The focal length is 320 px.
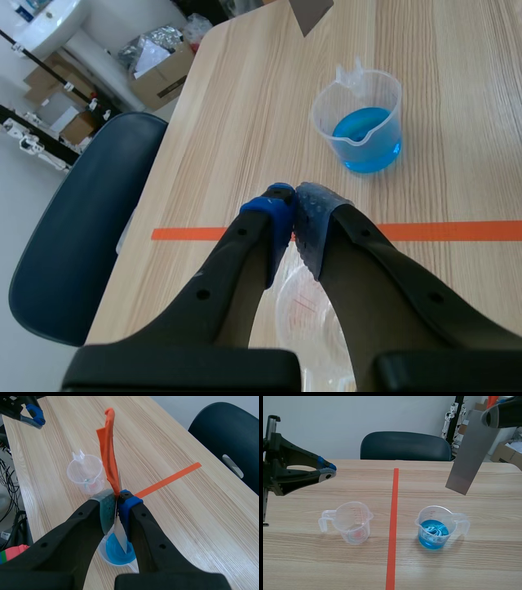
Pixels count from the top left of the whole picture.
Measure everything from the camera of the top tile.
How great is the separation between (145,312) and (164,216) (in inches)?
5.89

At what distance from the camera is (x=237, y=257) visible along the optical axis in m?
0.082

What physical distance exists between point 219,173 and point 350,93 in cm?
23.1

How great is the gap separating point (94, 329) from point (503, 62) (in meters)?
0.644

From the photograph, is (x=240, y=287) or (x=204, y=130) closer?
(x=240, y=287)

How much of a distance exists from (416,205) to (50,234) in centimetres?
57.2

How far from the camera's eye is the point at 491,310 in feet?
0.875

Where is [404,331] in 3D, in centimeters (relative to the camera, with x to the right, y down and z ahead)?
(3.0, 2.8, 6.8)

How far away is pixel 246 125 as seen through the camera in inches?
20.87

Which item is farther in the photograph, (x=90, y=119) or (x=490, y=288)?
(x=90, y=119)

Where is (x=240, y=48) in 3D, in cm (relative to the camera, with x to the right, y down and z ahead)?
(-4.8, -31.5, 65.6)

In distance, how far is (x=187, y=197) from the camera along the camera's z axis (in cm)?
51.3

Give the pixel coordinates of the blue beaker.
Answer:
(363,123)

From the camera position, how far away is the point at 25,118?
1587 millimetres

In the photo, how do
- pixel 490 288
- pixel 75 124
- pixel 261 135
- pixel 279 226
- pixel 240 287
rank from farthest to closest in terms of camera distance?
pixel 75 124 > pixel 261 135 > pixel 490 288 > pixel 279 226 > pixel 240 287

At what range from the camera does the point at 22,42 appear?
1788 mm

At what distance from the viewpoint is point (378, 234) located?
9.2 centimetres

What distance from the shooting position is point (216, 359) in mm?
45

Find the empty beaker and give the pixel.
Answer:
(306, 313)
